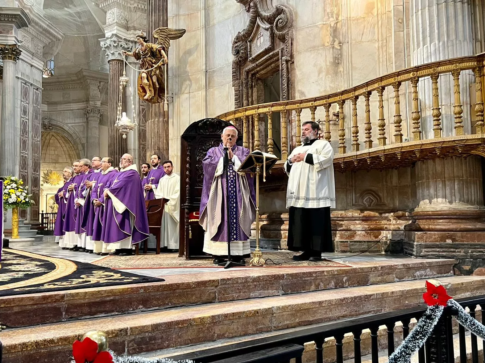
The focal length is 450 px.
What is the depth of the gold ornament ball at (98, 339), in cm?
122.6
